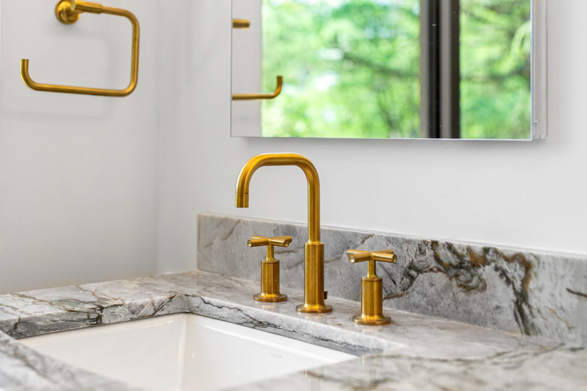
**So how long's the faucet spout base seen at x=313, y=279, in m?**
0.09 meters

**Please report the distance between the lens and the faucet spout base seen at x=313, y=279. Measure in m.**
1.27 meters

